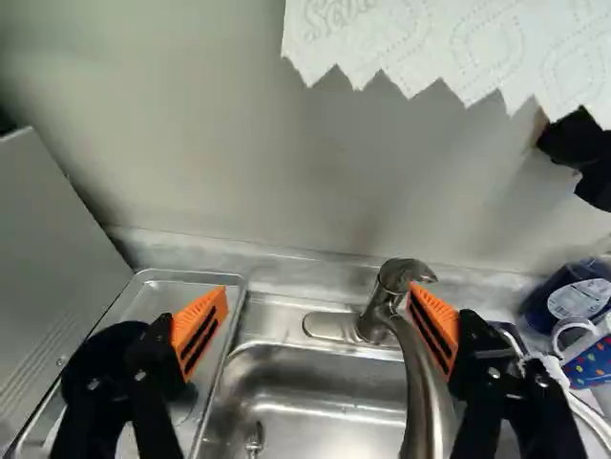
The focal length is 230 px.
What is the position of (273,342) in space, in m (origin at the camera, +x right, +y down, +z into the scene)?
(-0.076, 0.192, 0.424)

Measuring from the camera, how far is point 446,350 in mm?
127

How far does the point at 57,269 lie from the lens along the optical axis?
12.45 inches

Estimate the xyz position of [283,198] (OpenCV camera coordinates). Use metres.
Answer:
(-0.054, -0.069, 0.390)

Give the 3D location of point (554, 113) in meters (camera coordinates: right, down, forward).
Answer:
(0.101, -0.053, 0.093)

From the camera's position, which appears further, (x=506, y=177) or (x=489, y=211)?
(x=489, y=211)

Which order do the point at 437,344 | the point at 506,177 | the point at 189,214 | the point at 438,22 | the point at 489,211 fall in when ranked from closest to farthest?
the point at 438,22, the point at 437,344, the point at 506,177, the point at 489,211, the point at 189,214

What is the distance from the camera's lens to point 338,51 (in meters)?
0.088

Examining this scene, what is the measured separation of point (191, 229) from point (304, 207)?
0.241 meters

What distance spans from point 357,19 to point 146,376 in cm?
17.3

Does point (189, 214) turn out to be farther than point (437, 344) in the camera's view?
Yes

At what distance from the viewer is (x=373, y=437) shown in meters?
0.481

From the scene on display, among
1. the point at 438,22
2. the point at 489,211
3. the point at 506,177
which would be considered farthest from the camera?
the point at 489,211

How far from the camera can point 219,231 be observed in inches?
18.05

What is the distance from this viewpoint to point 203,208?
0.422m

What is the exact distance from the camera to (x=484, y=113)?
27.6cm

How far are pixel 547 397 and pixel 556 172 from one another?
0.371 meters

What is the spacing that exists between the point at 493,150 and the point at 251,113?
327 mm

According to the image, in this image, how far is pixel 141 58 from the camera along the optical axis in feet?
0.875

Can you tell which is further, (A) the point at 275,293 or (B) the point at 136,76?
(A) the point at 275,293

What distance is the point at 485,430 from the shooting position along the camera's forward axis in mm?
83

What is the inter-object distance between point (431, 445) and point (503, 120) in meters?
0.355

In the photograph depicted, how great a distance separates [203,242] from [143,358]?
393mm
